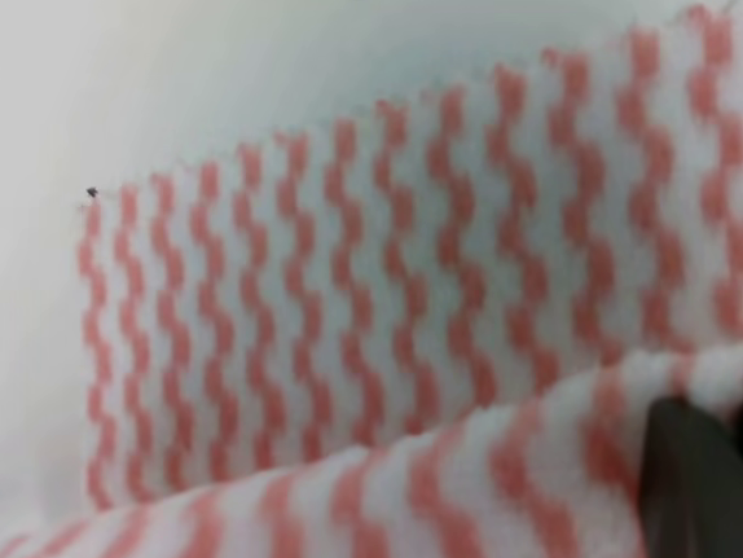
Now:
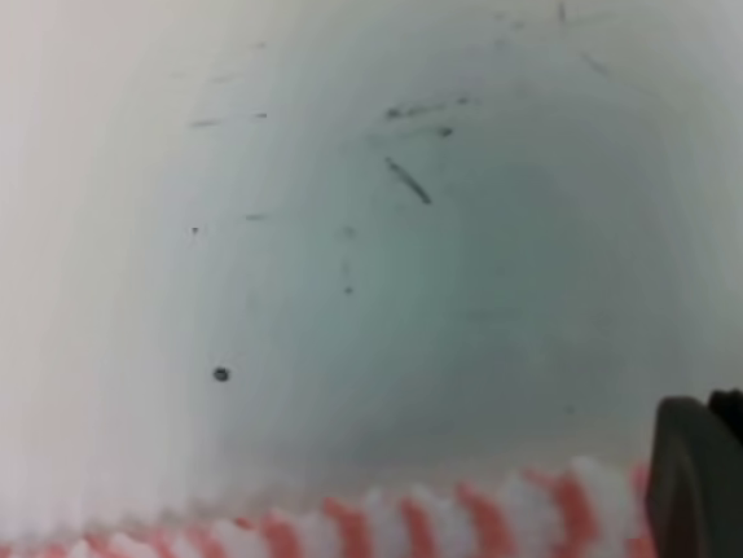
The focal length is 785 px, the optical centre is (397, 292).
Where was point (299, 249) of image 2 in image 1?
out of view
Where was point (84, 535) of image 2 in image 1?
[238, 148]
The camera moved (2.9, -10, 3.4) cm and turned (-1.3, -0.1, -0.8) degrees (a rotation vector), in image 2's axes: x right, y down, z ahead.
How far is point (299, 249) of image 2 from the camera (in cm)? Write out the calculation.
Match in image 1: out of view, so can't triangulate
Depth ≈ 16.5 cm
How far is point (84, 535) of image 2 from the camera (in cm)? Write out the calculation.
Match in image 1: (238, 148)
Lens distortion: small
Without the rotation = (238, 148) rotated by (1.3, 0.1, 0.8) degrees = (241, 127)
Disparity in y = 127 − 535 = -408 px
Pixels from centre = 127 − 292 = -165 px
Depth = (focal length × move down − pixels from centre × move ahead) ÷ disparity = (785 × (-10) − (-165) × 3.4) ÷ (-408) = (-7850 − (-561)) ÷ (-408) = -7289 ÷ (-408) = 17.9 cm
